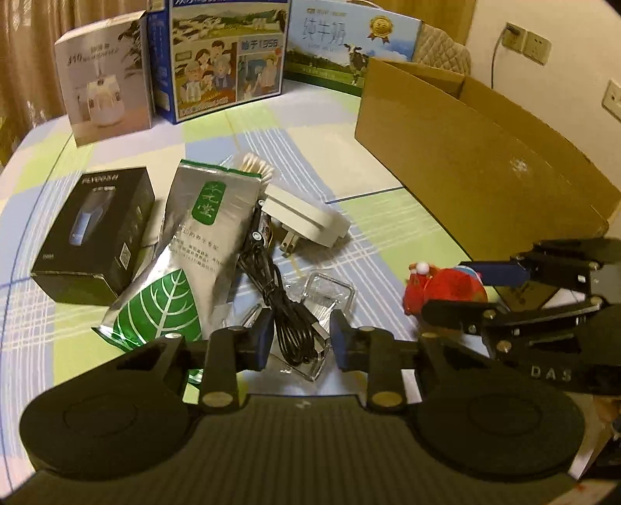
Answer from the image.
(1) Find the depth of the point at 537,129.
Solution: Somewhere near 29.2 centimeters.
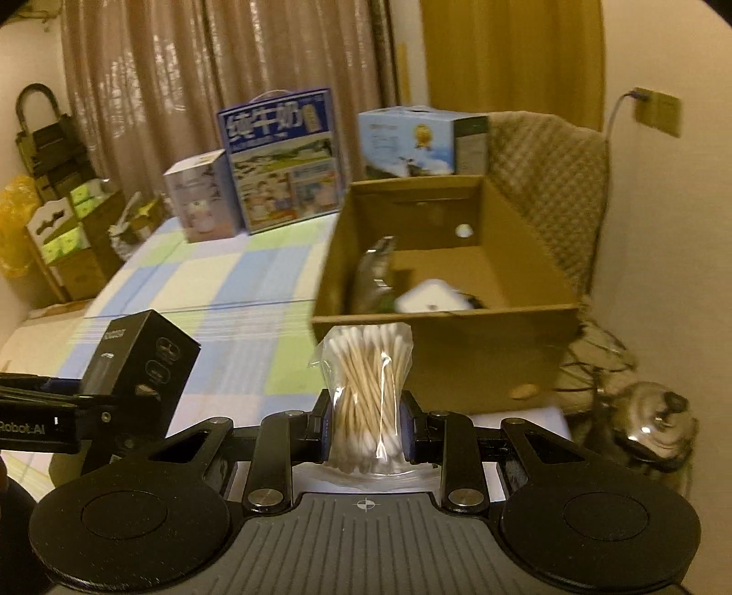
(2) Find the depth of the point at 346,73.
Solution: Somewhere near 128.6 centimeters.
